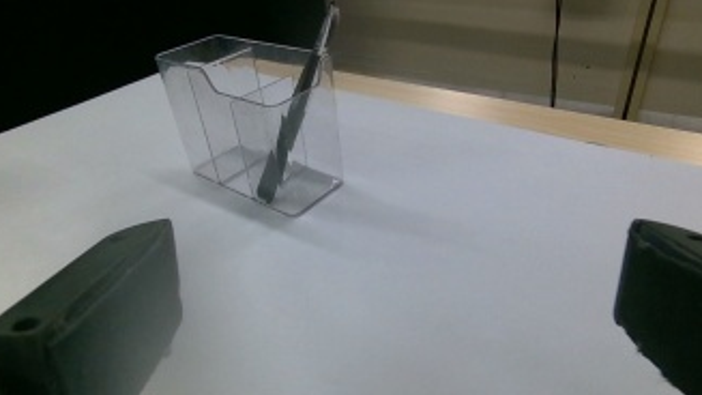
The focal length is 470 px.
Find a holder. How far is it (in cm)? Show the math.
Position in the image: (228, 76)
Opposite edges: (242, 39), (258, 201)
Apparent span = sqrt((258 - 242)^2 + (201 - 39)^2) = 163 px
Physical span: about 12.7 cm
Distance = focal length * physical span / apparent span = 470 * 12.7 / 163 = 36.6 cm
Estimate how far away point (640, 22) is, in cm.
123.9
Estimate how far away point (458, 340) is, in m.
0.234
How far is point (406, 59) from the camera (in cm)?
166.9
